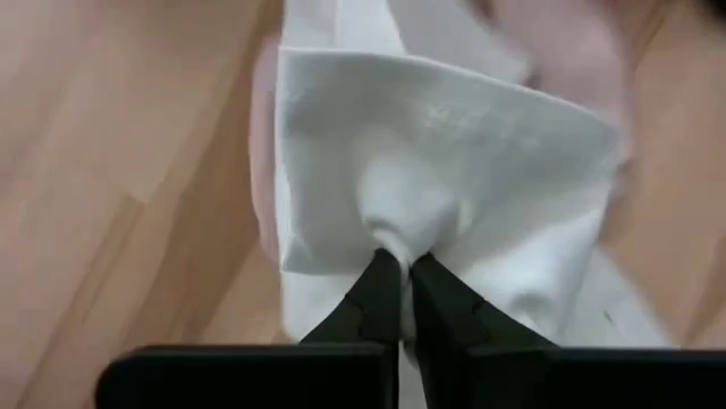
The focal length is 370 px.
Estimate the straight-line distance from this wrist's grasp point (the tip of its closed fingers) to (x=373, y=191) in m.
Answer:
0.025

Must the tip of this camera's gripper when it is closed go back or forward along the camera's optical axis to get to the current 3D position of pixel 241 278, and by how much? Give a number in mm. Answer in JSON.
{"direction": "forward", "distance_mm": 81}

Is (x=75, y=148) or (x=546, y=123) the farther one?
(x=75, y=148)

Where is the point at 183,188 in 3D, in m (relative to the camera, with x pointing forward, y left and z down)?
(0.188, 0.094, -0.010)

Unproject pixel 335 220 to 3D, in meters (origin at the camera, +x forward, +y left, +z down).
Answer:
(0.118, 0.010, 0.004)

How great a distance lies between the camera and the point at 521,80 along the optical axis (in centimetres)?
18.8

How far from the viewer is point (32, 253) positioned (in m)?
0.185

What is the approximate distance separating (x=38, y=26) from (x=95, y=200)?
92 mm

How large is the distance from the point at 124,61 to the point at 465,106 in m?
0.179

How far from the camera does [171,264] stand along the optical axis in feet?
0.619

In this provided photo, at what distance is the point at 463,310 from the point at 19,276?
22.7 centimetres

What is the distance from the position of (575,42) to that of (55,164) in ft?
0.921

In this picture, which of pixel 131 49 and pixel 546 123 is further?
pixel 131 49

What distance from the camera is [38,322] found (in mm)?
186

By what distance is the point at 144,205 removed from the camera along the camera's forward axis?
0.188 meters

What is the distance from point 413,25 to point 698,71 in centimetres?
16.1

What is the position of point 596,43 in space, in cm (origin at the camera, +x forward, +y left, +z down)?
(19.7, -12.5, -8.9)

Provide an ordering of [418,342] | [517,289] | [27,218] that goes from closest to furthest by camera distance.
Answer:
1. [418,342]
2. [517,289]
3. [27,218]

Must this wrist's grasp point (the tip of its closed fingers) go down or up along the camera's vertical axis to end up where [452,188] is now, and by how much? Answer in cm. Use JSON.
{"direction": "up", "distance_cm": 2.5}

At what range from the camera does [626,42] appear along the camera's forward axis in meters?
0.198

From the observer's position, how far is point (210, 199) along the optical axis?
18.9 cm

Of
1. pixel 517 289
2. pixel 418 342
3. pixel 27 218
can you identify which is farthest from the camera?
pixel 27 218

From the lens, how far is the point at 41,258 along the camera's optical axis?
7.30 inches

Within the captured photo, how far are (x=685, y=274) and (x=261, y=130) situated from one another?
0.244 metres

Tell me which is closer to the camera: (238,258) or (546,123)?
(546,123)

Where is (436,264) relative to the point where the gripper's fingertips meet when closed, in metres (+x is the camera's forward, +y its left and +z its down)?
(-0.016, -0.008, -0.005)

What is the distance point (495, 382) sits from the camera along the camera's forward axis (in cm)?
4.5
